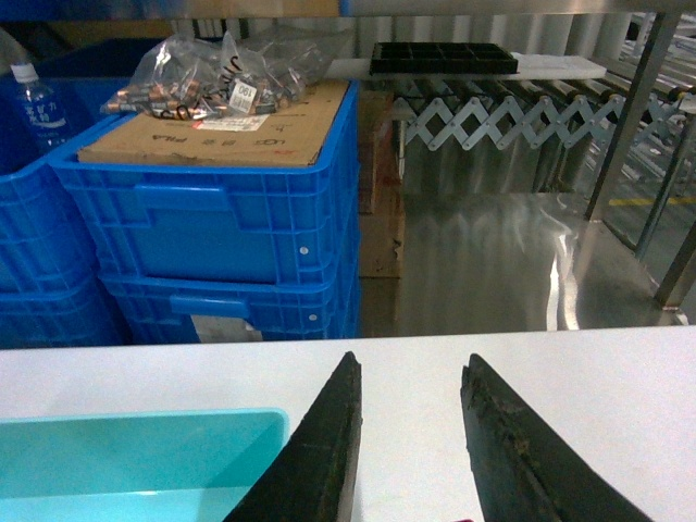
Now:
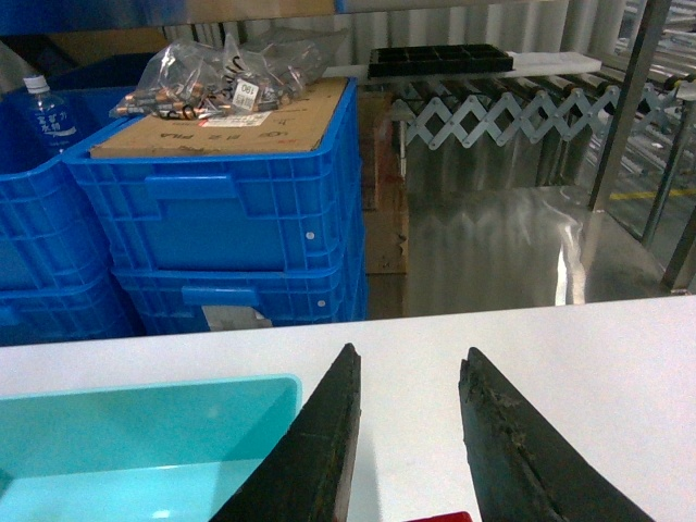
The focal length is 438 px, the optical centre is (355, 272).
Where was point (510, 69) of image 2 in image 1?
[514, 71]
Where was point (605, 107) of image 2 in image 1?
[607, 115]
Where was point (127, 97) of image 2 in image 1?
[119, 92]
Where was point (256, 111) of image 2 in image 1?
[253, 114]
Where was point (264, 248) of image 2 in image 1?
[256, 261]
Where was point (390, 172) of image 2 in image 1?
[388, 173]
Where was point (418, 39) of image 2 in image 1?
[422, 36]
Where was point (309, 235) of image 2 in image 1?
[303, 250]
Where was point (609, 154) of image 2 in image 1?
[609, 164]
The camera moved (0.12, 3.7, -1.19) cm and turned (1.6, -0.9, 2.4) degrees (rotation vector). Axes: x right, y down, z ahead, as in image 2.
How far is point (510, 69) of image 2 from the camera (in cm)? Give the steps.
Same point in image 1: (514, 71)
Lens distortion: small
Without the rotation = (514, 71) rotated by (-1.6, 0.9, -2.4) degrees = (512, 78)
Disparity in y = 78 − 69 = 9 px, too small to triangulate
Depth ≈ 139.8 cm
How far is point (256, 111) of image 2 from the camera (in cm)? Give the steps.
Same point in image 1: (253, 114)
Lens distortion: small
Without the rotation = (253, 114) rotated by (-1.6, 0.9, -2.4) degrees = (255, 132)
Disparity in y = 132 − 111 = 21 px
Pixels from centre = 132 − 272 = -140 px
Depth = (focal length × move down − pixels from centre × move ahead) / disparity = (438 × 3.7 − (-140) × (-1.19)) / 21 = (1620.6 − 166.6) / 21 = 1454 / 21 = 69.2 cm
